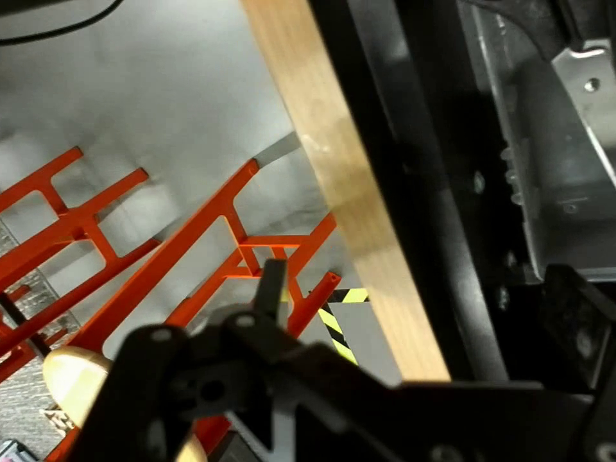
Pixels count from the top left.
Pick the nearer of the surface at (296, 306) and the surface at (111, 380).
the surface at (111, 380)
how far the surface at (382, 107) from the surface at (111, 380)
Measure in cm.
about 10.4 cm
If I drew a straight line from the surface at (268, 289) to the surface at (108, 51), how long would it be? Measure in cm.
about 133.3 cm
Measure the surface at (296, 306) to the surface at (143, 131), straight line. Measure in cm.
about 68.2 cm
